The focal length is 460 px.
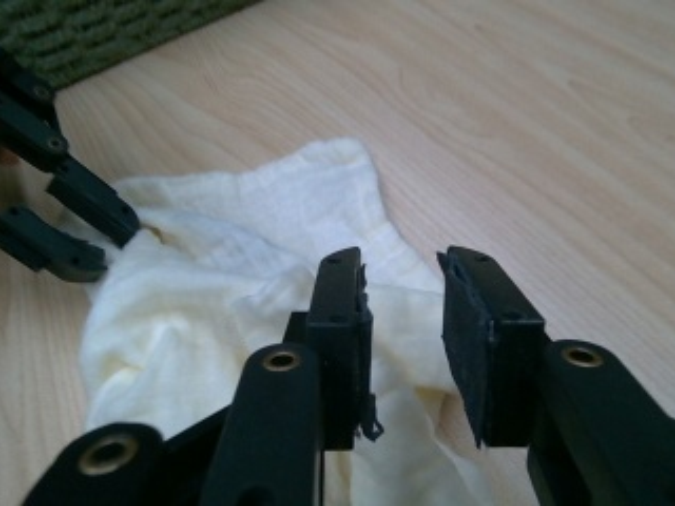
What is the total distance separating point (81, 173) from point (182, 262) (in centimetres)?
6.5

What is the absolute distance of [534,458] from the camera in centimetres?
7.0

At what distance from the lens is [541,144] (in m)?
0.216

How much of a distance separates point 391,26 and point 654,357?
0.245 metres

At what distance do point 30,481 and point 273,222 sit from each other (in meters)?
0.130

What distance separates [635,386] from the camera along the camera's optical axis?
0.059 m

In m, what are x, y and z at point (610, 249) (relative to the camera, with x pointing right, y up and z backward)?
(0.110, 0.001, -0.178)

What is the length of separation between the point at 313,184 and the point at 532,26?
0.578 ft

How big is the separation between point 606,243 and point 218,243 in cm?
16.0

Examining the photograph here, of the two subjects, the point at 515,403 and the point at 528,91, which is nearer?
the point at 515,403

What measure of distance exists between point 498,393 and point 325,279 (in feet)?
0.121

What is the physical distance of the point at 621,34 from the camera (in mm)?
256

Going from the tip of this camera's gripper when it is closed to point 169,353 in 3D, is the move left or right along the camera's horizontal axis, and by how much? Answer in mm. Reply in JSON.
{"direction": "left", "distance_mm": 72}

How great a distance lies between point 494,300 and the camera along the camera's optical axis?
7.6 cm

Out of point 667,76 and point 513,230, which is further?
point 667,76

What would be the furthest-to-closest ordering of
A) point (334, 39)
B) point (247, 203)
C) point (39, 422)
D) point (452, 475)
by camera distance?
point (334, 39) → point (247, 203) → point (39, 422) → point (452, 475)

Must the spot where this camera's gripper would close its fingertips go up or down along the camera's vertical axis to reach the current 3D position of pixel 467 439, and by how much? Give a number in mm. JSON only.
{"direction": "down", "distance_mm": 54}

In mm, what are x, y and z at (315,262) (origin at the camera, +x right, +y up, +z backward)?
(-9, -4, -196)

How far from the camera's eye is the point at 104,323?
170 millimetres

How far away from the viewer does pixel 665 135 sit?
0.208 meters

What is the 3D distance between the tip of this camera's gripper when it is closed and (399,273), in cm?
7.6

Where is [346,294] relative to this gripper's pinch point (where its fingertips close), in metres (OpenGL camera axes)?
(-0.014, -0.001, 0.029)

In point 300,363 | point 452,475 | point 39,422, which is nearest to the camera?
point 300,363

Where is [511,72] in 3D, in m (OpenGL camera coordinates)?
(0.098, 0.101, -0.251)

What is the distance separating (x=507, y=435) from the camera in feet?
0.241

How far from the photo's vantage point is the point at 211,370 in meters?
0.148
